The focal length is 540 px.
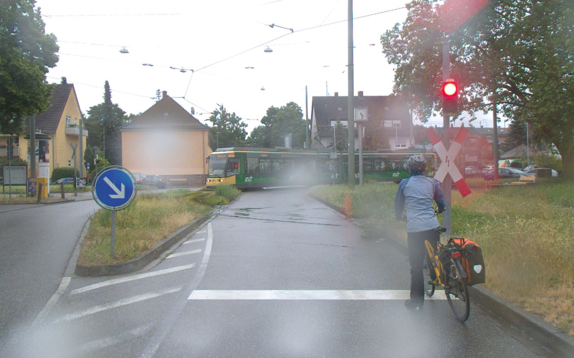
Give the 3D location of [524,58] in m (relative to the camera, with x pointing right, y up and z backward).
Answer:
(16.25, 7.88, -36.52)

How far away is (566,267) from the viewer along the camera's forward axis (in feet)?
22.1

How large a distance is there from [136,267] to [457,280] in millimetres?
4892

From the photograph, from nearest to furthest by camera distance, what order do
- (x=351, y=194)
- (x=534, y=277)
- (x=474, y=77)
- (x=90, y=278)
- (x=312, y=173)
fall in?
(x=534, y=277), (x=90, y=278), (x=351, y=194), (x=474, y=77), (x=312, y=173)

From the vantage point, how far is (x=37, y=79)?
27684 mm

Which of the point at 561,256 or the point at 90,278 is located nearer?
the point at 561,256

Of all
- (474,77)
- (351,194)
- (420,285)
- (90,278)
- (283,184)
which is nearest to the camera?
(420,285)

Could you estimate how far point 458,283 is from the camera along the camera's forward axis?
18.4ft

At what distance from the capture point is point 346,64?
26348mm

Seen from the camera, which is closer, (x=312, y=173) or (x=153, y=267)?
(x=153, y=267)

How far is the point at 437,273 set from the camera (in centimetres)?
583

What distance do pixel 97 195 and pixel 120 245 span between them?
1806 millimetres

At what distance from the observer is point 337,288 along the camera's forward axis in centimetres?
708

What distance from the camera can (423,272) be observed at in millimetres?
6001

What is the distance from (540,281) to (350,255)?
3.63 metres

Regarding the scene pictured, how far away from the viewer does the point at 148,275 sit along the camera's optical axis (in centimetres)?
840

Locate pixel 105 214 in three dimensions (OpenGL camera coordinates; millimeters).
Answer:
(-4369, -825, -13134)

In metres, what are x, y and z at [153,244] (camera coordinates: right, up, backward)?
(-2.41, -1.12, -9.87)

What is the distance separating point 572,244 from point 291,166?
40386mm

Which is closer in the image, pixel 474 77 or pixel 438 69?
pixel 438 69

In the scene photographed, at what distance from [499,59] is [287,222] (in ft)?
79.3

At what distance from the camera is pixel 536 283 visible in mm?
6375

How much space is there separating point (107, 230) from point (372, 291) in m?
6.57
